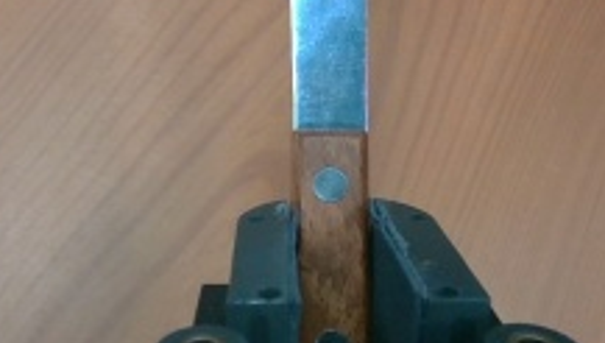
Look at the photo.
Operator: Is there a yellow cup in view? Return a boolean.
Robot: false
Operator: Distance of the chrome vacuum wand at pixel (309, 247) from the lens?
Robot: There isn't a chrome vacuum wand in this view.
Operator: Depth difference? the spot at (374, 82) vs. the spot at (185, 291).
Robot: 45 millimeters
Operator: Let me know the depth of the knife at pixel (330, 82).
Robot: 98 millimeters
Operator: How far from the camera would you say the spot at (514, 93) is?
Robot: 215 millimeters
